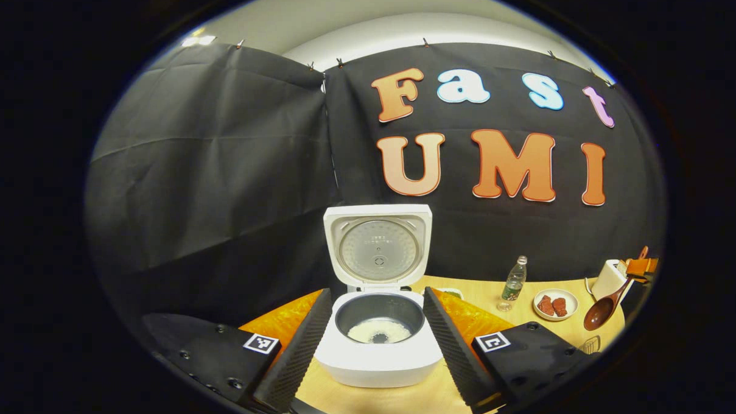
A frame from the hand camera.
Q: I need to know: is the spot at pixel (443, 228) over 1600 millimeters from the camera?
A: No
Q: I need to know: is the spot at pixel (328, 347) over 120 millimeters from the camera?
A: Yes
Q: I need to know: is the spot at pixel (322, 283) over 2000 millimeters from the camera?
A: No
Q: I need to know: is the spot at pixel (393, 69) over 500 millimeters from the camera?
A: Yes
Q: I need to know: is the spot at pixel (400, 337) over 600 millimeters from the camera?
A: No
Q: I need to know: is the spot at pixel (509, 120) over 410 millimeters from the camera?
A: Yes
